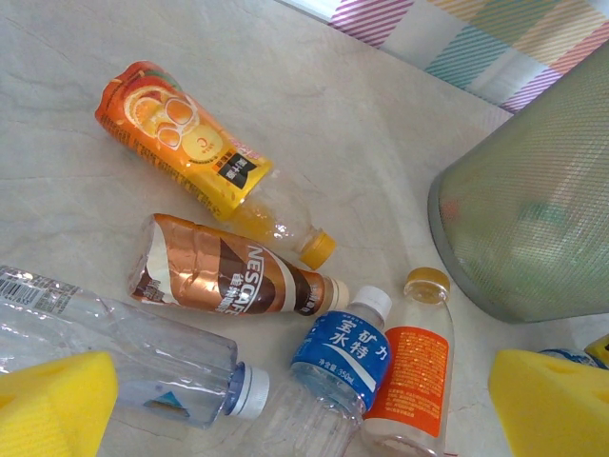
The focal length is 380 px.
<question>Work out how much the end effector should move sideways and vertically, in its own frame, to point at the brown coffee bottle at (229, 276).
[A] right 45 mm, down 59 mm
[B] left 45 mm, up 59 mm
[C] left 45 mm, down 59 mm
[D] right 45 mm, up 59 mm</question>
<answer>C</answer>
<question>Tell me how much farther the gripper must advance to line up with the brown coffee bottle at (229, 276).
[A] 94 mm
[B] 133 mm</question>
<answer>B</answer>
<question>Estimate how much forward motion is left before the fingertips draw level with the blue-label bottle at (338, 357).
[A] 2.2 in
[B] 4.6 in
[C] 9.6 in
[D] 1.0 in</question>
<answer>B</answer>
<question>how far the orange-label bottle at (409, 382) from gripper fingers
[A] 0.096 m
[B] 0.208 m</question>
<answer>B</answer>
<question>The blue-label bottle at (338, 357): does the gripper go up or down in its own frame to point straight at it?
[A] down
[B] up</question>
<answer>A</answer>
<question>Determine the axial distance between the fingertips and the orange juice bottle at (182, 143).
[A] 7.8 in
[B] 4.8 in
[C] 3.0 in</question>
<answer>A</answer>
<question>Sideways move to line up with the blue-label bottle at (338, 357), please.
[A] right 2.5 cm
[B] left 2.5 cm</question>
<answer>A</answer>
